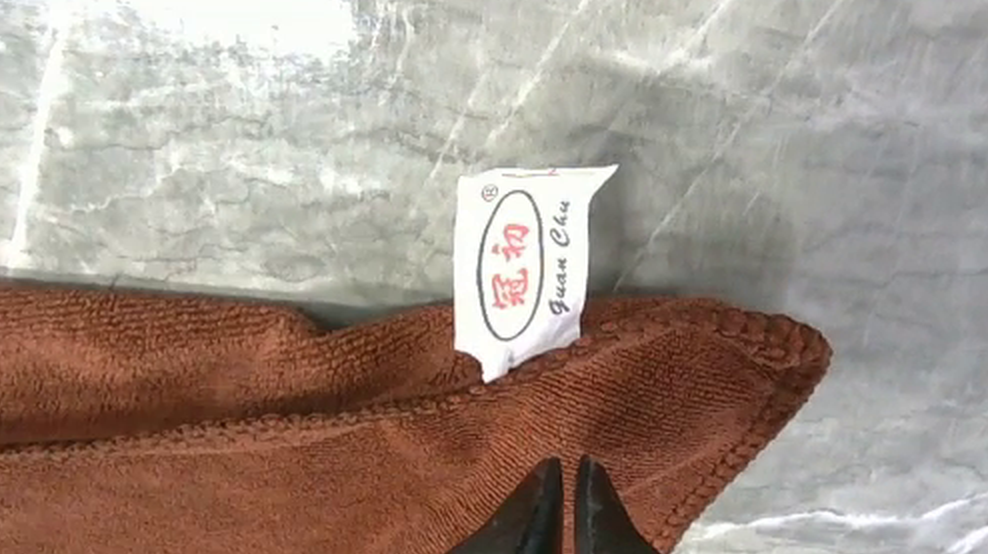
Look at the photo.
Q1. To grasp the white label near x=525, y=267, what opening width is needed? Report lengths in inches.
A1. Around 0.9 inches across.

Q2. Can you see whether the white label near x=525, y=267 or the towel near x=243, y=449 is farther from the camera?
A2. The towel is farther.

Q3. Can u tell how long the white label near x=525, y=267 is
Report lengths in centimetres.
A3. 3.4 centimetres.

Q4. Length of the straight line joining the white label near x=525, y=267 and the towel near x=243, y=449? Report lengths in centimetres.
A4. About 8.0 centimetres, straight-line.

